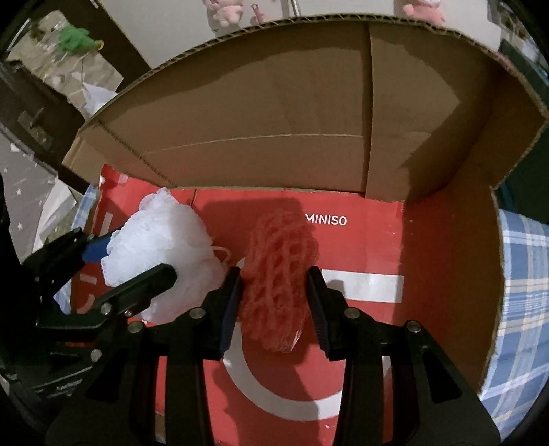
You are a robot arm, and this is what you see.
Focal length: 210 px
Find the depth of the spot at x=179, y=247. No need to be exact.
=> 5 inches
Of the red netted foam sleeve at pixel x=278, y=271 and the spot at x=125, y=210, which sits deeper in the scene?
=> the spot at x=125, y=210
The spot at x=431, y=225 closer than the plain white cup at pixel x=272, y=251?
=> not in view
